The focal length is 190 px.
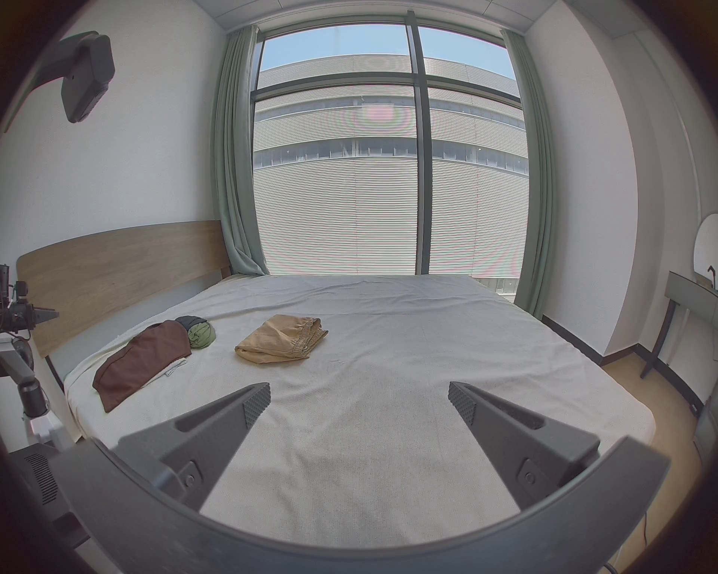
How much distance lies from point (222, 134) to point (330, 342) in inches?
70.30

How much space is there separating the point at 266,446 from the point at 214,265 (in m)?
1.479

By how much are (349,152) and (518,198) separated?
1452 millimetres

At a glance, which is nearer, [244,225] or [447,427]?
[447,427]

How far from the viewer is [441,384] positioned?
414mm

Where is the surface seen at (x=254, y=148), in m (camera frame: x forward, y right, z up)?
(1.274, -0.865, 1.156)

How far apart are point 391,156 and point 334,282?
1.077m

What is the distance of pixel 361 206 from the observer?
1448mm

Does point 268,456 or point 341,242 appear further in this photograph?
point 341,242

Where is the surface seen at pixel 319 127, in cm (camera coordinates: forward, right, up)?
(125.3, -31.0, 126.3)

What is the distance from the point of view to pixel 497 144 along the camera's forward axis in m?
1.154

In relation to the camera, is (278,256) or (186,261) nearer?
(186,261)

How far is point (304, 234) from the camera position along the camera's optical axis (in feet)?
4.914

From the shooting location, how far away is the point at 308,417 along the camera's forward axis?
1.146 feet

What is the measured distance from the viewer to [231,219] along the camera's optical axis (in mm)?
1297

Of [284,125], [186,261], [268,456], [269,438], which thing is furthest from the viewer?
[284,125]

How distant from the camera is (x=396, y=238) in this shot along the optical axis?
152.4cm

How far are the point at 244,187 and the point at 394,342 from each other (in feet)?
4.963

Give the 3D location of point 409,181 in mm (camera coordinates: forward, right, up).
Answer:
(1394, 403, 836)

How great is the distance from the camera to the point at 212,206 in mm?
1293

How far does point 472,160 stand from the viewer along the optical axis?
1.221 metres

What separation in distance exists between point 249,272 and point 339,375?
131.3 centimetres

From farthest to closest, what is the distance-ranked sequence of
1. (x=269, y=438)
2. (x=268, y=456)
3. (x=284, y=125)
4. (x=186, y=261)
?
(x=284, y=125)
(x=186, y=261)
(x=269, y=438)
(x=268, y=456)
